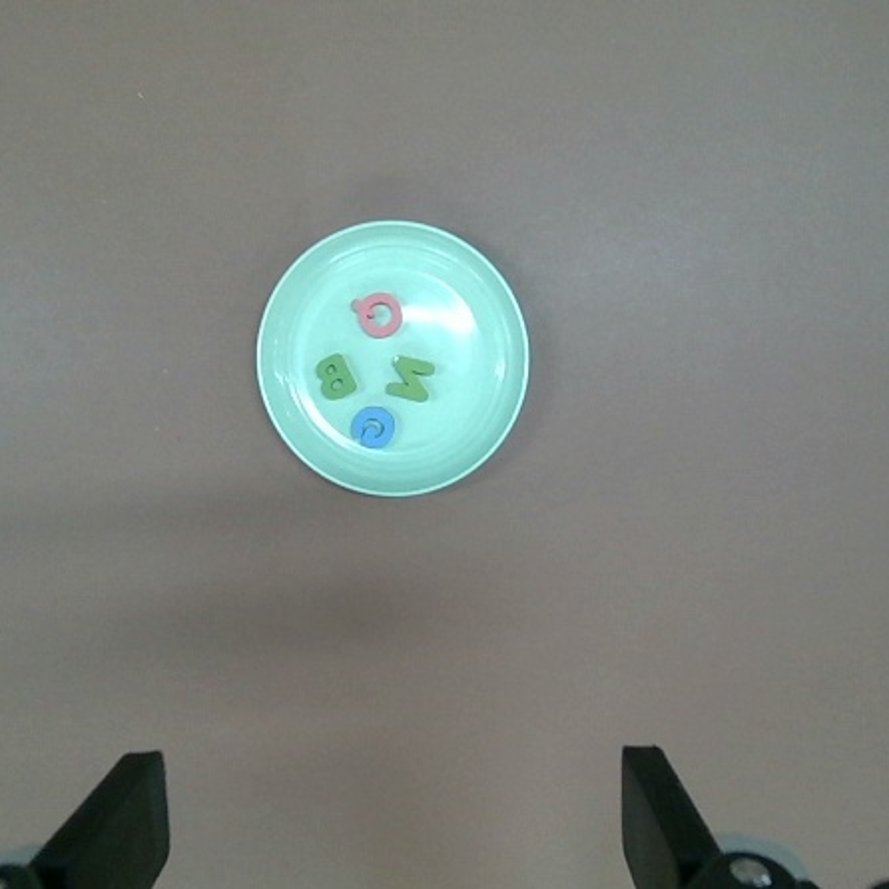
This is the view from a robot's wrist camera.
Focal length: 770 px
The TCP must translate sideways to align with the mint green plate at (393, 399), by 24 mm left.
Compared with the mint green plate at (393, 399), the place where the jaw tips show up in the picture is lower.
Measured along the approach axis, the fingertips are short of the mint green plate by 433 mm.
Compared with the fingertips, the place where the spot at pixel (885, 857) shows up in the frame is lower.
